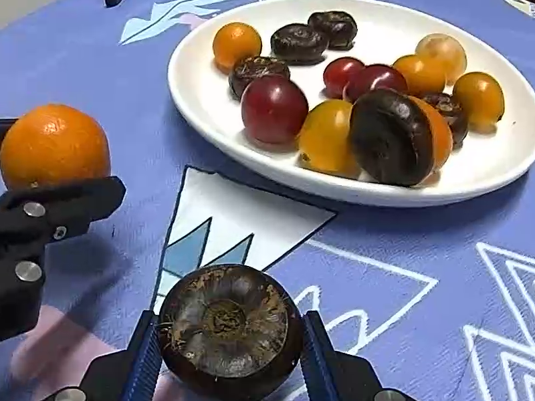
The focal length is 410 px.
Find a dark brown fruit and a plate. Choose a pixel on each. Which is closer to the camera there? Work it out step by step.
Dark brown fruit: at (231, 328), depth ≈ 10.9 cm
Plate: at (487, 162), depth ≈ 21.3 cm
Depths: 10.9 < 21.3
Answer: dark brown fruit
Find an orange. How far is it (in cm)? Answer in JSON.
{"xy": [56, 144], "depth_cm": 13.7}
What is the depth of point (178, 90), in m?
0.231
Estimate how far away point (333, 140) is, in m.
0.193
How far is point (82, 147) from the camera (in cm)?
14.1
